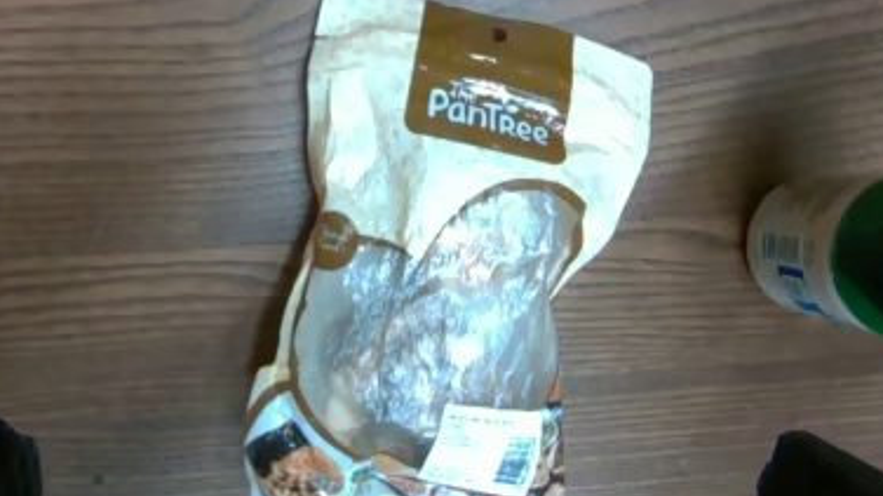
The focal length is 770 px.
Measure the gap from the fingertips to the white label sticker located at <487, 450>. 233 millimeters
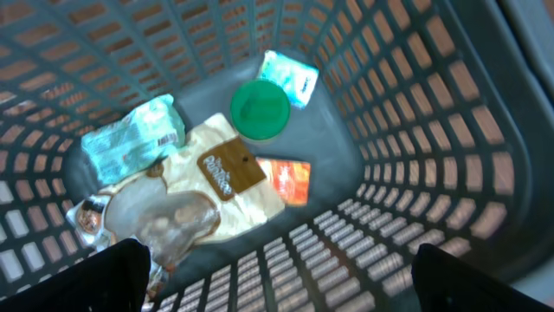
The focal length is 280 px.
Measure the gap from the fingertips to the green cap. 229 millimeters
